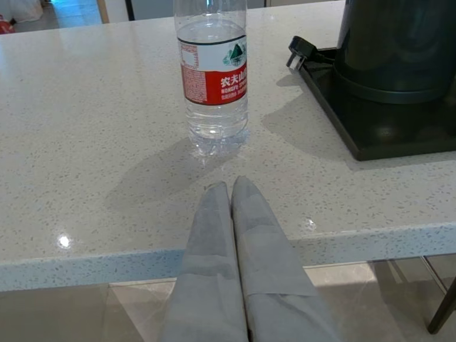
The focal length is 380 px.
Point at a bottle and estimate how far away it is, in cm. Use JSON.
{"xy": [210, 19], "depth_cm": 29.7}
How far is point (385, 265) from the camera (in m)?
1.304
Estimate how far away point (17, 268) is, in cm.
31.3
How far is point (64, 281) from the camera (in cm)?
32.9
